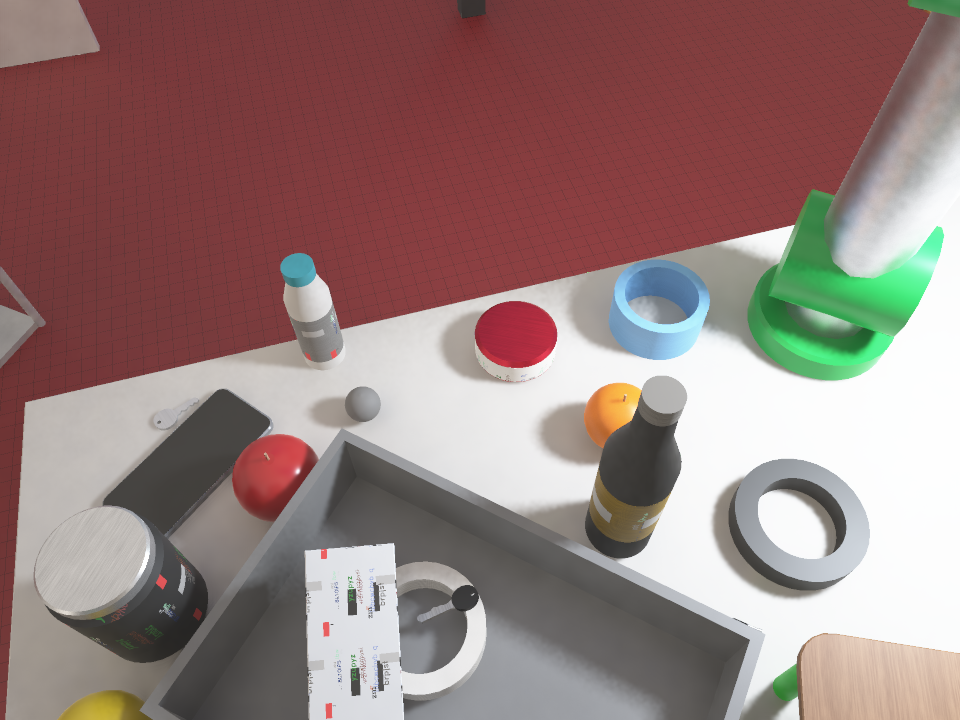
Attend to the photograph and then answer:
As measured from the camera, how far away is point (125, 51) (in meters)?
2.445

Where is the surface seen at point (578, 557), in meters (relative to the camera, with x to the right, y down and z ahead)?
(0.079, 0.158, 0.611)

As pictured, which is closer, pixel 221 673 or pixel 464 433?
pixel 221 673

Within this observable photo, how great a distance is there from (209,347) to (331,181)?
0.597 meters

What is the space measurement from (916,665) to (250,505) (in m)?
0.530

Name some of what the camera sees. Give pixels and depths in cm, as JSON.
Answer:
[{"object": "can", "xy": [515, 341], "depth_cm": 77.4}, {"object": "phone", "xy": [191, 461], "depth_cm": 73.4}]

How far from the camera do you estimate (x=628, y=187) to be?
2.064 m

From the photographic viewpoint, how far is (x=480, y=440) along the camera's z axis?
75.1 centimetres

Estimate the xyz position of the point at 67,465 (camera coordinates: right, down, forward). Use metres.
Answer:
(-0.401, 0.102, 0.742)

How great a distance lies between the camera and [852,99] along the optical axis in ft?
7.403

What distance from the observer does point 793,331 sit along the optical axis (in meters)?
0.776

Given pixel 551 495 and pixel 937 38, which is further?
pixel 551 495

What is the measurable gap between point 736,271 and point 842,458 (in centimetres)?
24.3

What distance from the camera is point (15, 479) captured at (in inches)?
63.12

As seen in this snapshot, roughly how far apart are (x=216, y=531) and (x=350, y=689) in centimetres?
25.5

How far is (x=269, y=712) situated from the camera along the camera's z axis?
61.2 centimetres

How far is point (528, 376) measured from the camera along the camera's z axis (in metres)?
0.777

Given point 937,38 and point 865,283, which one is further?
point 865,283
